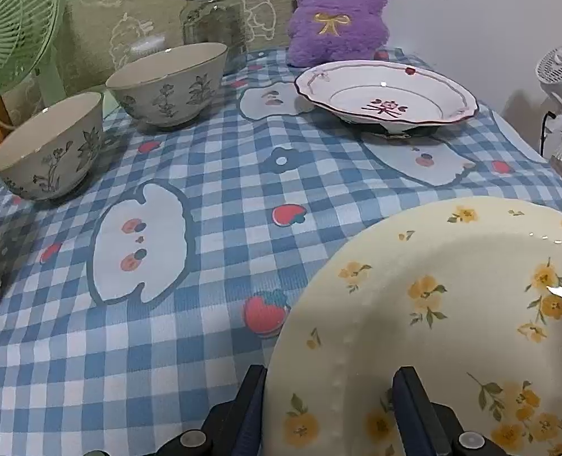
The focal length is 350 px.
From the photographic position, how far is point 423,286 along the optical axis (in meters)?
0.121

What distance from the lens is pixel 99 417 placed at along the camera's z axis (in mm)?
133

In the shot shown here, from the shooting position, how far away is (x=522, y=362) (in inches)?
4.29

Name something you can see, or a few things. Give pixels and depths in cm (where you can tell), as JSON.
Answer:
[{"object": "purple plush toy", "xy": [337, 4], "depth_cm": 37.9}, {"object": "blue-and-white checked cloth", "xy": [191, 341], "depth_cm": 16.0}, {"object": "glass jar", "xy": [210, 16]}]

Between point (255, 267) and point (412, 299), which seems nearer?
point (412, 299)

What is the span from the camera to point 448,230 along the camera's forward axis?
0.129m

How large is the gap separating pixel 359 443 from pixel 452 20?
2.159 ft

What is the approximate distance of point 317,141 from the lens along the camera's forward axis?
28.5cm

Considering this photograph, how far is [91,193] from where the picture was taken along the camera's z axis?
0.909 ft

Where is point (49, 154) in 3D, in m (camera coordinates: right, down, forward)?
(-0.186, -0.066, 0.227)

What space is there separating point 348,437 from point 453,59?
66.5 centimetres

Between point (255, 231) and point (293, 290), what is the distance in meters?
0.052

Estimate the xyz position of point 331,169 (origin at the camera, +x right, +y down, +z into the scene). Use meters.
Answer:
(0.036, -0.044, 0.252)

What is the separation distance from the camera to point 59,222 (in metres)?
0.254

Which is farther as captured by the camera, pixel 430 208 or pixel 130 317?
pixel 130 317

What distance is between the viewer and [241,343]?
15.6 cm

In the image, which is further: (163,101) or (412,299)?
(163,101)

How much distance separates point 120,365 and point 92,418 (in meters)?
0.032
